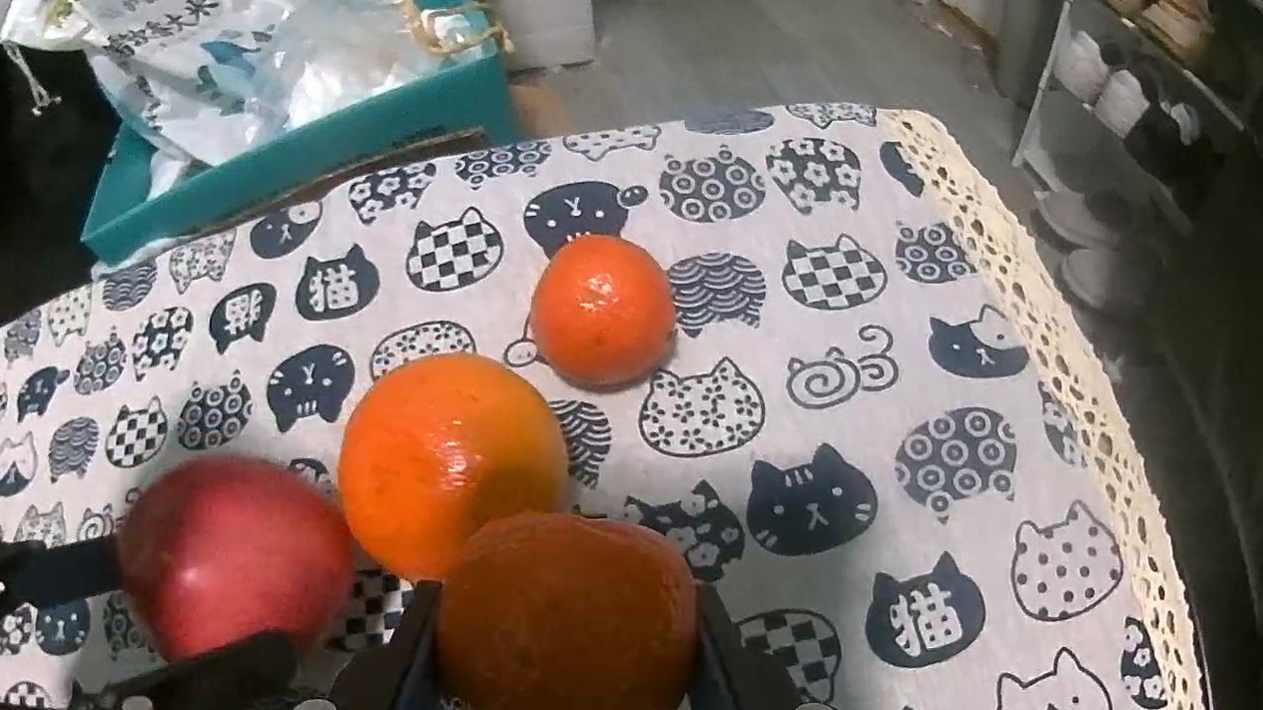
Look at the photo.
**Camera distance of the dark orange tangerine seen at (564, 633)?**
0.089 metres

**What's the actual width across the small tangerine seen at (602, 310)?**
0.047 metres

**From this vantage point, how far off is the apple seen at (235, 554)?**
0.139 metres

